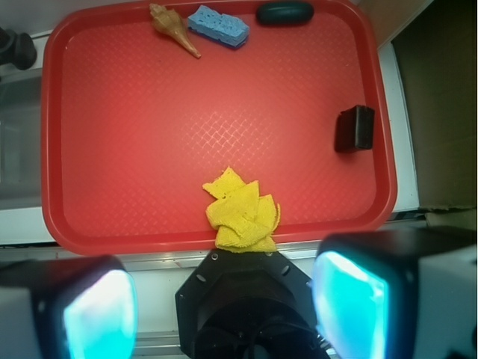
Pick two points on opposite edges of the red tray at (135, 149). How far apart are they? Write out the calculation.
Physical size ≈ 42.8 cm
Opposite edges: (41, 132), (386, 112)
Size in pixels = √((386 − 41)² + (132 − 112)²) = 346 px
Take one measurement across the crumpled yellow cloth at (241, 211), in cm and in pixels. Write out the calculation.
Physical size ≈ 8.6 cm
Opposite edges: (241, 179), (241, 252)
Size in pixels = 252 − 179 = 73 px
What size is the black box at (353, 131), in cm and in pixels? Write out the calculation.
Physical size ≈ 5.3 cm
Opposite edges: (353, 151), (355, 105)
Size in pixels = √((355 − 353)² + (151 − 105)²) = 46 px
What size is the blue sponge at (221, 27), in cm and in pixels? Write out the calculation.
Physical size ≈ 7.7 cm
Opposite edges: (191, 15), (247, 38)
Size in pixels = √((247 − 191)² + (38 − 15)²) = 61 px
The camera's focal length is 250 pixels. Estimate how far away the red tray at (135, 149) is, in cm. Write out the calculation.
Distance from the camera = focal length × physical size / size in pixels = 250 × 42.8 / 346 = 30.9 cm
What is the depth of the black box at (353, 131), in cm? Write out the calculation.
Distance from the camera = focal length × physical size / size in pixels = 250 × 5.3 / 46 = 28.8 cm
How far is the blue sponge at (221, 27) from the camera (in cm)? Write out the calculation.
Distance from the camera = focal length × physical size / size in pixels = 250 × 7.7 / 61 = 31.6 cm
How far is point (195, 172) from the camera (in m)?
0.302
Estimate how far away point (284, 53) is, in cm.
31.8
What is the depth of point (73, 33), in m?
0.307
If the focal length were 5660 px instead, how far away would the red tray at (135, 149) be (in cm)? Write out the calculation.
Distance from the camera = focal length × physical size / size in pixels = 5660 × 42.8 / 346 = 700.1 cm
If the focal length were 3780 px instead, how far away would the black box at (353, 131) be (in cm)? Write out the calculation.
Distance from the camera = focal length × physical size / size in pixels = 3780 × 5.3 / 46 = 435.5 cm
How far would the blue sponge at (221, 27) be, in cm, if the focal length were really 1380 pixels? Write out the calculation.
Distance from the camera = focal length × physical size / size in pixels = 1380 × 7.7 / 61 = 174.2 cm
